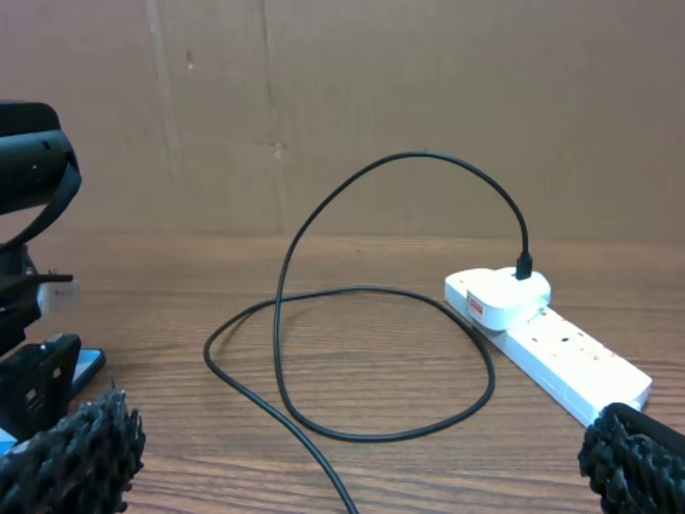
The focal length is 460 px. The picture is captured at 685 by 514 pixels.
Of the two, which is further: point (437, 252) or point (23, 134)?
point (437, 252)

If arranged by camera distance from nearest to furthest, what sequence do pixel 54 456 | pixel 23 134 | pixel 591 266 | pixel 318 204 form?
pixel 54 456
pixel 23 134
pixel 591 266
pixel 318 204

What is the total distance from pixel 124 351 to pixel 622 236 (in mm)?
601

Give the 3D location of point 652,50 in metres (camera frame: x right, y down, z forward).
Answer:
(0.352, -0.234, 0.496)

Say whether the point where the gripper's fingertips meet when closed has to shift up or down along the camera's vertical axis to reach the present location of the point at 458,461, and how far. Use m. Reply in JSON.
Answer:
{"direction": "down", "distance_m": 0.100}

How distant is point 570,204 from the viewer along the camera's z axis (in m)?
0.583

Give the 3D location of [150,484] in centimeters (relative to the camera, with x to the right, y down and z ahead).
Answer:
(-12.1, 14.4, 30.1)

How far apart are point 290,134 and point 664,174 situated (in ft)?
1.559

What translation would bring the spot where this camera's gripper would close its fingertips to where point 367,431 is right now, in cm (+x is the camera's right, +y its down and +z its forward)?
(1.2, 8.9, 23.3)

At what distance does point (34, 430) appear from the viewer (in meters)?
0.288

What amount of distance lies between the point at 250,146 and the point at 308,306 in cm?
25.0

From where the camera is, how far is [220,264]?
580 millimetres

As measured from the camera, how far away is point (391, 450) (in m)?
0.311

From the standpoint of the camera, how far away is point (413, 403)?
1.144ft

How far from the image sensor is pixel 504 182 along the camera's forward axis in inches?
22.97

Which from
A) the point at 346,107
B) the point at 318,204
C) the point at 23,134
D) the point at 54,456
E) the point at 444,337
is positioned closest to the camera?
the point at 54,456

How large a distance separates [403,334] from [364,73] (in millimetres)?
321

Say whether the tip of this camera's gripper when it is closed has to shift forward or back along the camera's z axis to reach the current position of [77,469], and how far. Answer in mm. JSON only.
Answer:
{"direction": "back", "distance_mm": 17}

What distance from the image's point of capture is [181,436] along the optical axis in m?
0.336

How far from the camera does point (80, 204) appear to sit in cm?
68.5

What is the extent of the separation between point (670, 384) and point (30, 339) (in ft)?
1.846

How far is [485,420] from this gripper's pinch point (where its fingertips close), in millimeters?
266

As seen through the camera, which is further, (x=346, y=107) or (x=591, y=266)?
(x=346, y=107)

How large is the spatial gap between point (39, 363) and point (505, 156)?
1.692 feet

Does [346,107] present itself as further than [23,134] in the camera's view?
Yes

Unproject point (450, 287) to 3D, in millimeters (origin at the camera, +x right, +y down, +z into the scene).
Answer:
(107, 30, 450)

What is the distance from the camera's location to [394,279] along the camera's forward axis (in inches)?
20.59
